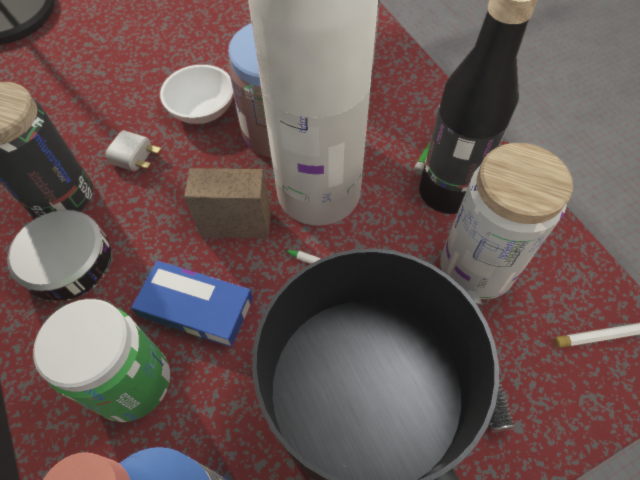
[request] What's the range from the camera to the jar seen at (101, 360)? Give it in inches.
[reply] 13.5 in
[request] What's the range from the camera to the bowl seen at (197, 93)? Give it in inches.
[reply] 24.1 in
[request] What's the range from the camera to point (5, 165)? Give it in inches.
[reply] 17.4 in
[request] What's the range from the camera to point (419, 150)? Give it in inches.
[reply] 22.4 in
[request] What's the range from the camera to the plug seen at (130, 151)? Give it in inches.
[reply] 21.5 in
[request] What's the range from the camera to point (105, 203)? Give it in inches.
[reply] 21.3 in
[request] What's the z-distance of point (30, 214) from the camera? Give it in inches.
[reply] 20.5 in
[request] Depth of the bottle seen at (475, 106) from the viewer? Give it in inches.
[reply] 15.9 in
